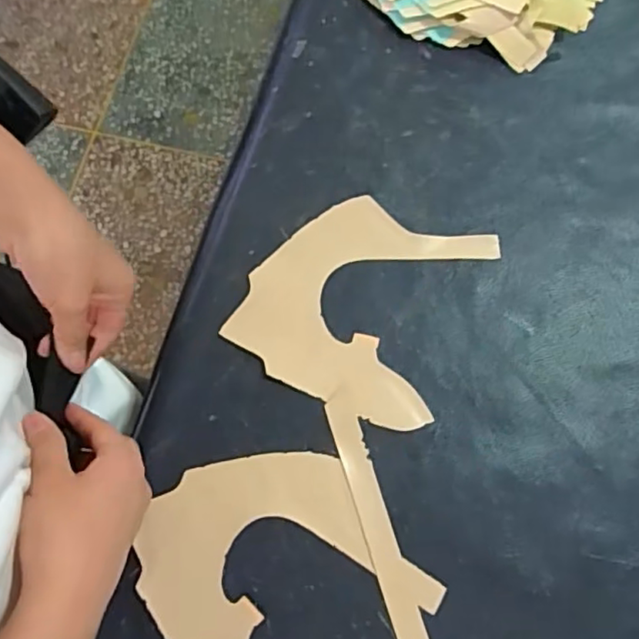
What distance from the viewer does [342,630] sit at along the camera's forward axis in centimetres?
38.9

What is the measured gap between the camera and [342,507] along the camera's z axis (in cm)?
40.9

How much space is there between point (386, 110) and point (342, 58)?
0.200 ft

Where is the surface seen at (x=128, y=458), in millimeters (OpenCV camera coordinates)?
(-112, 82, 357)

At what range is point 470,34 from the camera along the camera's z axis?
0.494 meters

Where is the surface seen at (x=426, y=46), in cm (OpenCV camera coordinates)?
(9.0, -22.8, 50.6)

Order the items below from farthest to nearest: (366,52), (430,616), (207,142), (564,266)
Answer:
(207,142) > (366,52) > (564,266) > (430,616)

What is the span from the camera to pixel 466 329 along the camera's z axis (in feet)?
1.456

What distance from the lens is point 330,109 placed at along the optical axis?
1.617 feet

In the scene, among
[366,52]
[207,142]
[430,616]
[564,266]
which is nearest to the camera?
[430,616]

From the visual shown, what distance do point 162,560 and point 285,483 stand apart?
94mm

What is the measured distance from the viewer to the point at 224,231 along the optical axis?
47.1 cm

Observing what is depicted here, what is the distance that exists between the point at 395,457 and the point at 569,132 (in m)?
0.297

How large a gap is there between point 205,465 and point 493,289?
245 millimetres

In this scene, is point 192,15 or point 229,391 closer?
point 229,391

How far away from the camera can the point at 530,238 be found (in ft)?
1.500

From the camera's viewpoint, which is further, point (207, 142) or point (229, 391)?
point (207, 142)

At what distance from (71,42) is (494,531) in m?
1.501

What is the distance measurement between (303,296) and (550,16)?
30.5 centimetres

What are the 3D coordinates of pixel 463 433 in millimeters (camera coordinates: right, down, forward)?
(101, 80, 422)

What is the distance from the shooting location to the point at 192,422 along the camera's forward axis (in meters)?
0.428

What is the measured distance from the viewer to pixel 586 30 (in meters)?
0.503

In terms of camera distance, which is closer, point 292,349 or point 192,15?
point 292,349
